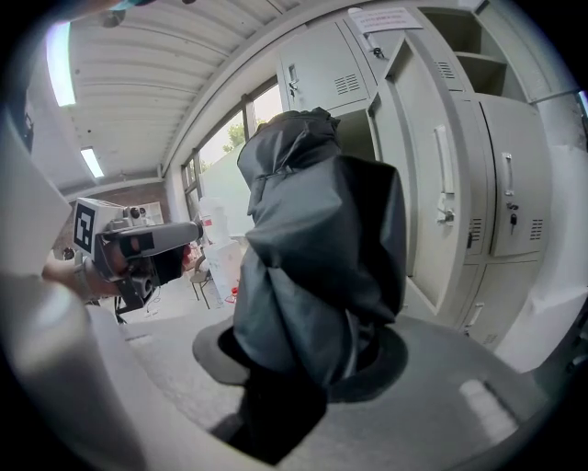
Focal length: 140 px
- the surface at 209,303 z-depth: 1.7 m
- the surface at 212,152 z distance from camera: 2.1 m
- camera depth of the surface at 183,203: 3.0 m
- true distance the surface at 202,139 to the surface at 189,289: 2.9 m
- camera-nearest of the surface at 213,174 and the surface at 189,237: The surface at 189,237
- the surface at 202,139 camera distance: 2.1 m
